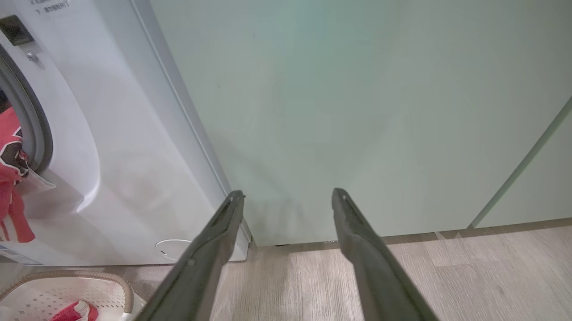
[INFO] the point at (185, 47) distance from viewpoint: 17.9 centimetres.
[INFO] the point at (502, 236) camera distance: 47.4 centimetres.
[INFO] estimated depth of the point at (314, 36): 17.7 centimetres.
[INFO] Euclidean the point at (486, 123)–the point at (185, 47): 32.5 centimetres.
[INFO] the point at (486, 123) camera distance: 24.3 centimetres.
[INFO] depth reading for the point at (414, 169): 29.2 centimetres.
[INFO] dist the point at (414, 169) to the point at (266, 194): 20.8 centimetres.
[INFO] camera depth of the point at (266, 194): 32.0 centimetres.
